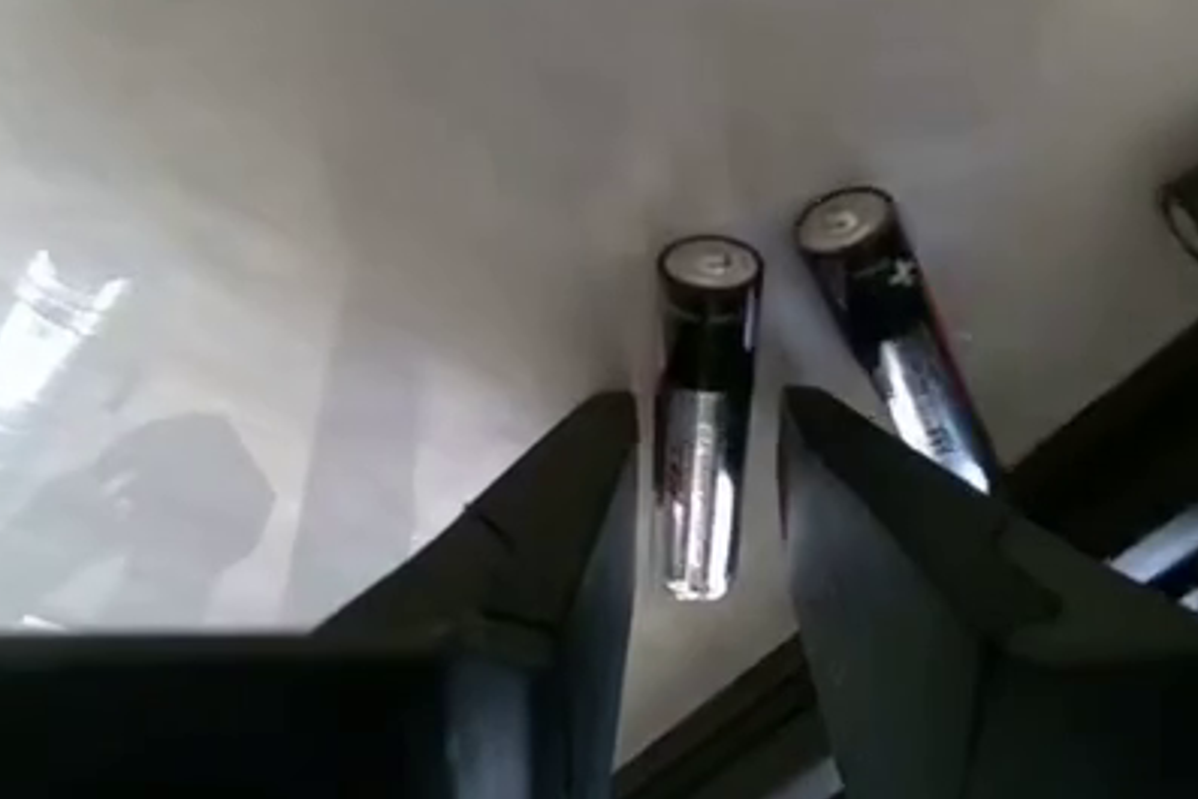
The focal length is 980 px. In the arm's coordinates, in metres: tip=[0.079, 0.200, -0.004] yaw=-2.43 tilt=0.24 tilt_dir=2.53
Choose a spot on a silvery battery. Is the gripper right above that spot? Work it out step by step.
Silvery battery: pixel (695, 444)
Spot straight below the gripper: (718, 428)
Offset right in the image ≈ -0.003 m
Offset up in the image ≈ -0.002 m
Image right, in the arm's axes = (cos(yaw), sin(yaw)) = (cos(-2.43), sin(-2.43)) = (-0.757, -0.653)
Image up, in the arm's axes = (-sin(yaw), cos(yaw)) = (0.653, -0.757)
Move = offset right * image right + offset up * image up = -0.003 * (-0.757, -0.653) + (-0.002) * (0.653, -0.757) = (0.001, 0.003) m
Goal = tip + move = (0.079, 0.200) + (0.001, 0.003) = (0.080, 0.203) m
Distance to move = sqrt(0.001^2 + 0.003^2) = 0.003 m
Lined up (within 0.02 m)? 0.003 < 0.02, so yes
